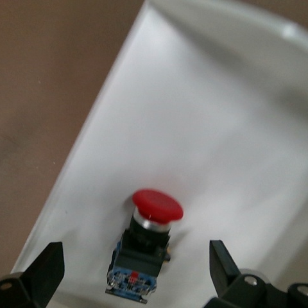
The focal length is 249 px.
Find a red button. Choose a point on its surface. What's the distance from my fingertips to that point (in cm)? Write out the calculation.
Where the fingertips would meet: at (136, 245), depth: about 16.4 cm
Red button: at (156, 207), depth: about 18.4 cm
Forward = object depth - fingertip depth = 18.4 - 16.4 = 2.0 cm
Right of the fingertips: about 1.4 cm
Down from the fingertips: about -2.1 cm
Distance = sqrt(forward^2 + right^2 + down^2) = sqrt(2.0^2 + 1.4^2 + (-2.1)^2) = 3.2 cm
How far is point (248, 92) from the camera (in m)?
0.200
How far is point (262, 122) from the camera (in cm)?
20.3
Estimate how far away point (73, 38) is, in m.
0.312
